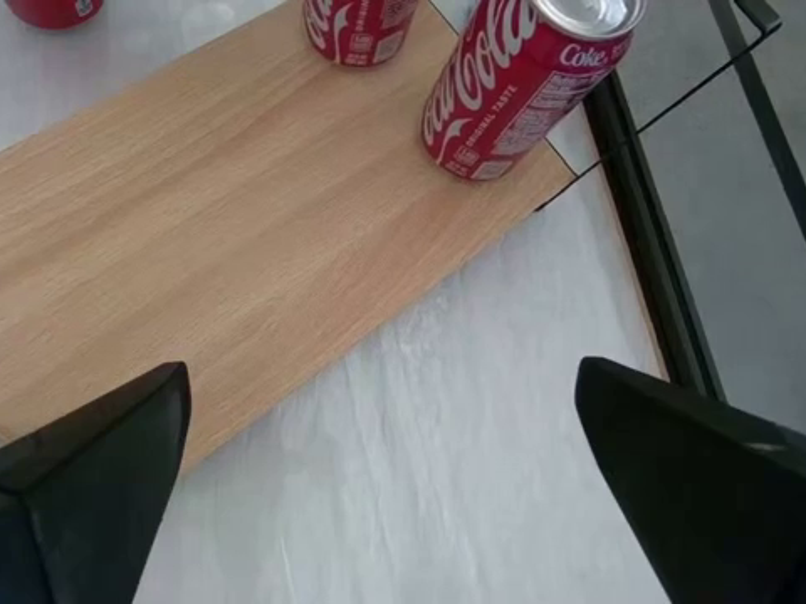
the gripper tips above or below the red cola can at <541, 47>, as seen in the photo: Below.
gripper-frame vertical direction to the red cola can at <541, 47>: Up.
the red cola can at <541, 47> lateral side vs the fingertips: Right.
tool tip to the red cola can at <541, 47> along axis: 14.8 centimeters.
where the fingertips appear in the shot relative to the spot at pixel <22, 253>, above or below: Below.
